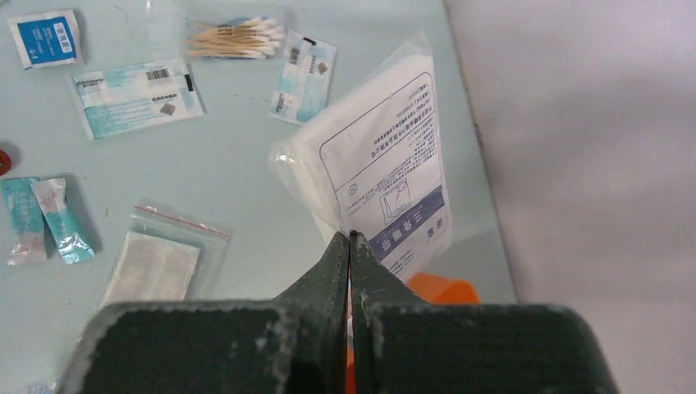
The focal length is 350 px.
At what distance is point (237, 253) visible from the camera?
37.0cm

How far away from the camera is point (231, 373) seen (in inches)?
1.20

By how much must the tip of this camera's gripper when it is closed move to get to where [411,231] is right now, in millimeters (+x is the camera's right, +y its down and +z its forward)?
(27, -3, 6)

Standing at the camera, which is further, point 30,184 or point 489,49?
point 489,49

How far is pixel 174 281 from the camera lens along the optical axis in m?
0.341

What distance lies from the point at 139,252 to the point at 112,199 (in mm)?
55

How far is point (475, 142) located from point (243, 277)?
0.363 metres

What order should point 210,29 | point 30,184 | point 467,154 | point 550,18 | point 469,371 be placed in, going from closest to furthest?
point 469,371, point 30,184, point 210,29, point 550,18, point 467,154

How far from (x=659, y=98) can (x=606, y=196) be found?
112 mm

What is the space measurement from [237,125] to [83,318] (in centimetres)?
22.8

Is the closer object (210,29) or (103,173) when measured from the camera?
(103,173)

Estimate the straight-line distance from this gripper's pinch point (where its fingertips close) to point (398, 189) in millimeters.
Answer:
30

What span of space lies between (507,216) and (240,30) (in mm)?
429

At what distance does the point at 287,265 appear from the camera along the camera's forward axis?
39.1cm

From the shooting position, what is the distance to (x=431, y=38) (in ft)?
1.579

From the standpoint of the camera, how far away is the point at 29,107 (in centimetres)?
30.2

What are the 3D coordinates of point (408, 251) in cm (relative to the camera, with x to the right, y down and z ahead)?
(2.6, 2.4, 16.0)

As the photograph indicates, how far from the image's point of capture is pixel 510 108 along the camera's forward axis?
0.461m

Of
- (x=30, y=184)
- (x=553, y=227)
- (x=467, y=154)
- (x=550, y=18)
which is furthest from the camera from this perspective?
(x=467, y=154)

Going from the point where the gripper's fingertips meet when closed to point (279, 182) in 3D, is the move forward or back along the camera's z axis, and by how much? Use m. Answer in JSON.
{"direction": "forward", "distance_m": 0.240}

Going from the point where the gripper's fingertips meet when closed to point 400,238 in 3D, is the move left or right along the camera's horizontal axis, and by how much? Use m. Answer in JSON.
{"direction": "right", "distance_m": 0.022}

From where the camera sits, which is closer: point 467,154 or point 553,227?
point 553,227

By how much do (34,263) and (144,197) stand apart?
0.101 meters

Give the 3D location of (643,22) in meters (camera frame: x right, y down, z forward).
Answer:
(0.262, -0.157, 0.312)

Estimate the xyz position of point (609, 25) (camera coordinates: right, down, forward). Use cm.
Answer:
(24.9, -16.7, 33.6)

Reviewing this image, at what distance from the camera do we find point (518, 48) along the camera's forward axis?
42.5 cm

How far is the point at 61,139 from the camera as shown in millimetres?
310
